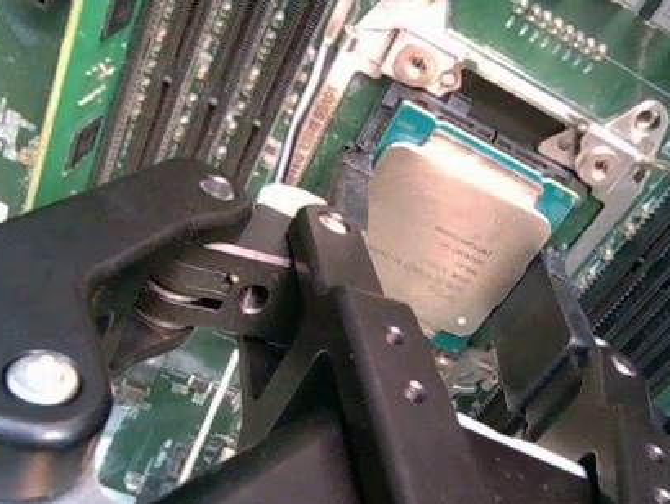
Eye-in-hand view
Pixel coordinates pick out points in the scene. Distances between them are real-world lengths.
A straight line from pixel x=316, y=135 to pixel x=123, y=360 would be 6.7 centimeters long.
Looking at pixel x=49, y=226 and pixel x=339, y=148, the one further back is pixel x=339, y=148.
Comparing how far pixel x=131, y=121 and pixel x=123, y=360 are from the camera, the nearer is pixel x=123, y=360.
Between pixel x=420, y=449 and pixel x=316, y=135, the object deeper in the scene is pixel x=316, y=135.
